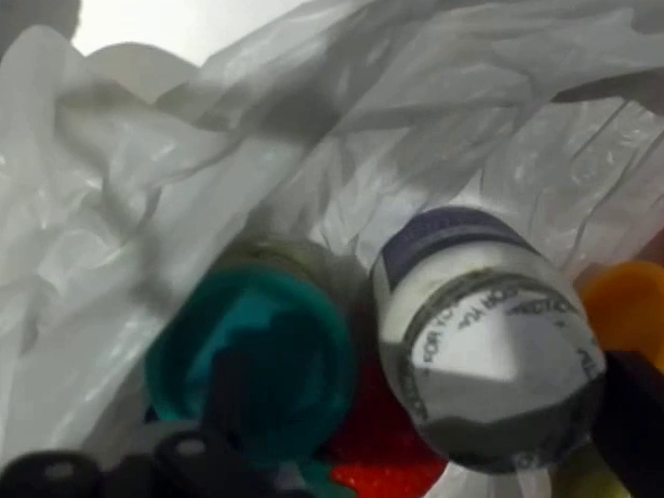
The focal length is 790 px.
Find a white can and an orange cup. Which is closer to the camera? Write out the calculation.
White can: at (504, 361), depth: about 14.9 cm
Orange cup: at (649, 310), depth: about 20.7 cm
Comparison: 14.9 < 20.7
Closer to the camera: white can
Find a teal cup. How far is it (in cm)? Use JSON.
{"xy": [277, 350], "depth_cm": 19.0}
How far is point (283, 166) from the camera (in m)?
0.15
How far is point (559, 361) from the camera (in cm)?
14.8
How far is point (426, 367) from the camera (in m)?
0.15
